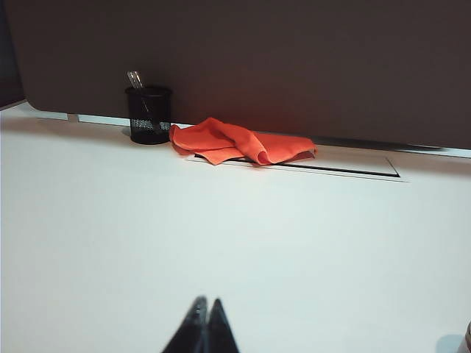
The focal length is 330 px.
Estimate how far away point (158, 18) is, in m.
0.633
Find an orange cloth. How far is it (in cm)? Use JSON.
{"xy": [219, 141], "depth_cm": 67.1}
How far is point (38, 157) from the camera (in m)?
0.587
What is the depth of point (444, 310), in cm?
32.1
